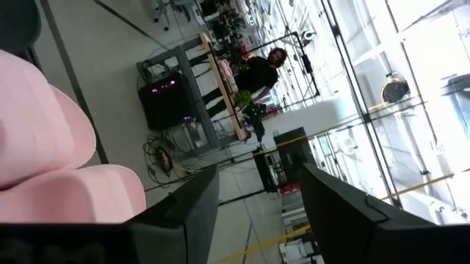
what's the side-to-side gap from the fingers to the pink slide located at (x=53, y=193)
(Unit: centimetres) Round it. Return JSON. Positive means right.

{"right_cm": -13}

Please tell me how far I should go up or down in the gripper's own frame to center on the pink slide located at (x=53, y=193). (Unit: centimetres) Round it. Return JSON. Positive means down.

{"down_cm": 3}

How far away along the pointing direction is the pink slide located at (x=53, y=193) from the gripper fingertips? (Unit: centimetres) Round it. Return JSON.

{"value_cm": 3}

